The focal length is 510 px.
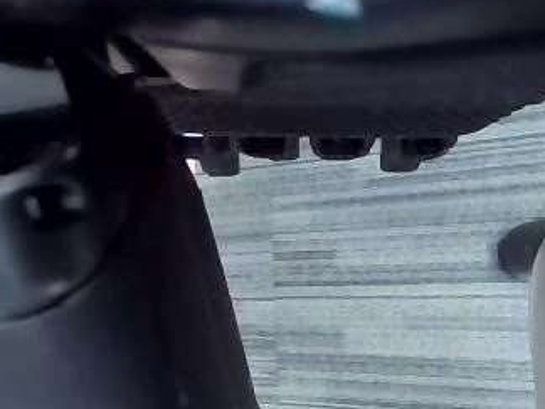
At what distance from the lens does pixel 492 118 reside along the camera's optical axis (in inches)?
3.41

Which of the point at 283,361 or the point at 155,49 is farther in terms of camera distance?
the point at 283,361

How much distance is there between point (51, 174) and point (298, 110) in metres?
0.041

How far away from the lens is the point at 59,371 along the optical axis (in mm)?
52

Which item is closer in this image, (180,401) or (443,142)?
(180,401)

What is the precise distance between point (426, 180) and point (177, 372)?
55.8 cm

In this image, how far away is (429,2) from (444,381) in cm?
58.2

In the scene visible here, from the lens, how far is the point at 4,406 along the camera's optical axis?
0.170 ft

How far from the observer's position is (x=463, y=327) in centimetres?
55.4

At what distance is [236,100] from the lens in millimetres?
75

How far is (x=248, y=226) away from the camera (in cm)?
68.1

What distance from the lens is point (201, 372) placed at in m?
0.065

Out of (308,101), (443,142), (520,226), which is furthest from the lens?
(520,226)

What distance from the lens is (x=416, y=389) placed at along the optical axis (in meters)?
0.570

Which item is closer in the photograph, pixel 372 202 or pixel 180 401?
pixel 180 401

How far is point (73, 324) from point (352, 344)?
23.20 inches

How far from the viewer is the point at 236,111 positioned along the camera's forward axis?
82mm

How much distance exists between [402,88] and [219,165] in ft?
0.226

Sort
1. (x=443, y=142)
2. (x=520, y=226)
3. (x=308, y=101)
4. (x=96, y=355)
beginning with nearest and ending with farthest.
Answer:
(x=96, y=355) < (x=308, y=101) < (x=443, y=142) < (x=520, y=226)

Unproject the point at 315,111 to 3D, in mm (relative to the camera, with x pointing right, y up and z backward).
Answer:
(7, 14, -81)

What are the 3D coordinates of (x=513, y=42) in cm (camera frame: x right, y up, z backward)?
(2.6, 1.7, -5.6)

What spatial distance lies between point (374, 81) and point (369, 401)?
0.594 metres

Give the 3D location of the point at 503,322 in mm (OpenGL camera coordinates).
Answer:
(249, -128, -538)
